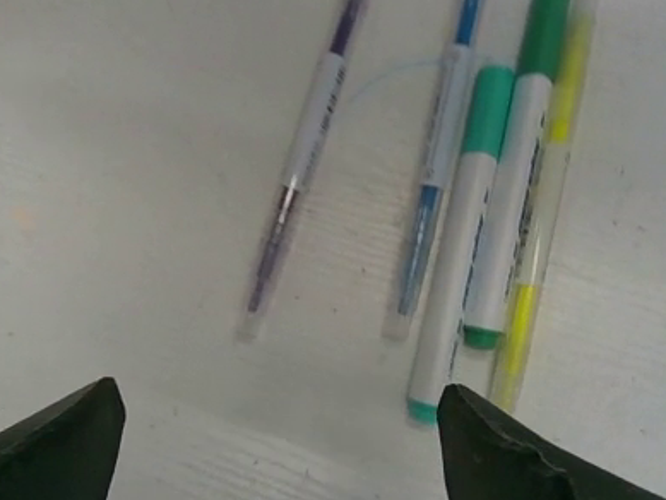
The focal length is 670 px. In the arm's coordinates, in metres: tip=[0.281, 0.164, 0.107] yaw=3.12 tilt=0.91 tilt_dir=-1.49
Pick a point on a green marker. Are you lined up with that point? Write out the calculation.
Green marker: pixel (543, 33)
Spot straight below the gripper: (321, 375)
Gap right in the picture ≈ 0.075 m
Gap up in the picture ≈ 0.116 m
Picture right, in the arm's axes = (cos(yaw), sin(yaw)) = (cos(3.12), sin(3.12)) = (-1.000, 0.022)
Picture up, in the arm's axes = (-sin(yaw), cos(yaw)) = (-0.022, -1.000)
Move = gap right × picture right + gap up × picture up = 0.075 × (-1.000, 0.022) + 0.116 × (-0.022, -1.000) = (-0.078, -0.114) m
Target = tip + move = (0.281, 0.164) + (-0.078, -0.114) = (0.203, 0.050) m
Length of the move = √((-0.078)² + (-0.114)²) = 0.138 m
Lined up (within 0.02 m)? 0.138 ≥ 0.02, so no
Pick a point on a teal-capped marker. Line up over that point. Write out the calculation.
Teal-capped marker: pixel (487, 119)
Spot straight below the gripper: (321, 375)
Gap right in the picture ≈ 0.056 m
Gap up in the picture ≈ 0.087 m
Picture right, in the arm's axes = (cos(yaw), sin(yaw)) = (cos(3.12), sin(3.12)) = (-1.000, 0.022)
Picture up, in the arm's axes = (-sin(yaw), cos(yaw)) = (-0.022, -1.000)
Move = gap right × picture right + gap up × picture up = 0.056 × (-1.000, 0.022) + 0.087 × (-0.022, -1.000) = (-0.058, -0.086) m
Target = tip + move = (0.281, 0.164) + (-0.058, -0.086) = (0.223, 0.078) m
Length of the move = √((-0.058)² + (-0.086)²) = 0.104 m
Lined up before moving (within 0.02 m)? 0.104 ≥ 0.02, so no
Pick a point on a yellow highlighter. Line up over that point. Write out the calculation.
Yellow highlighter: pixel (543, 202)
Spot straight below the gripper: (321, 375)
Gap right in the picture ≈ 0.076 m
Gap up in the picture ≈ 0.060 m
Picture right, in the arm's axes = (cos(yaw), sin(yaw)) = (cos(3.12), sin(3.12)) = (-1.000, 0.022)
Picture up, in the arm's axes = (-sin(yaw), cos(yaw)) = (-0.022, -1.000)
Move = gap right × picture right + gap up × picture up = 0.076 × (-1.000, 0.022) + 0.060 × (-0.022, -1.000) = (-0.077, -0.058) m
Target = tip + move = (0.281, 0.164) + (-0.077, -0.058) = (0.204, 0.106) m
Length of the move = √((-0.077)² + (-0.058)²) = 0.096 m
Lined up before moving (within 0.02 m)? 0.096 ≥ 0.02, so no
